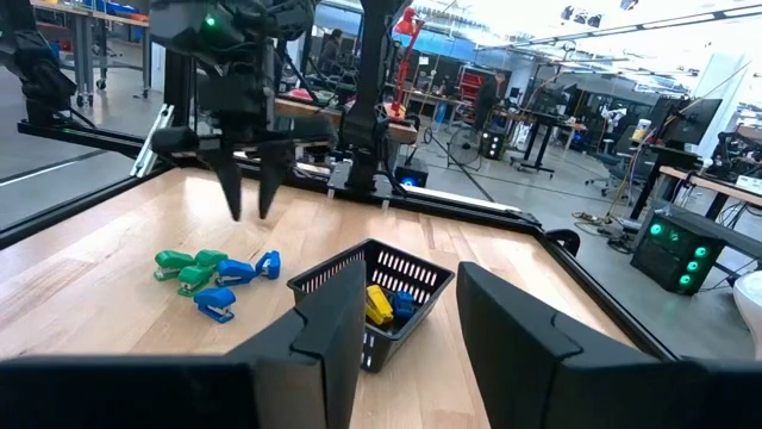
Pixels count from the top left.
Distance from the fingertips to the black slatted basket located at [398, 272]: 34.5 cm.
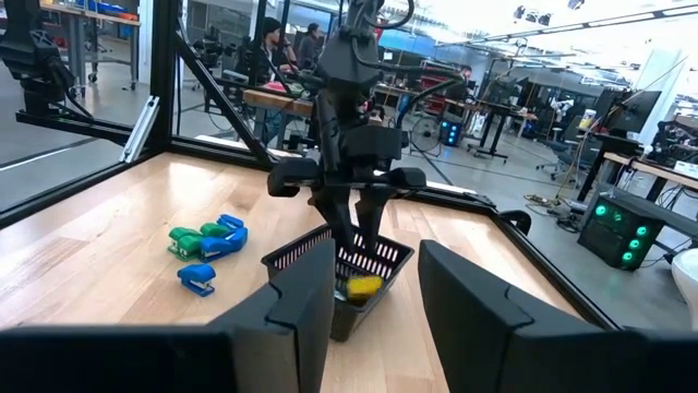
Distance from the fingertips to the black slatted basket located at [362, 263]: 33.4 cm.
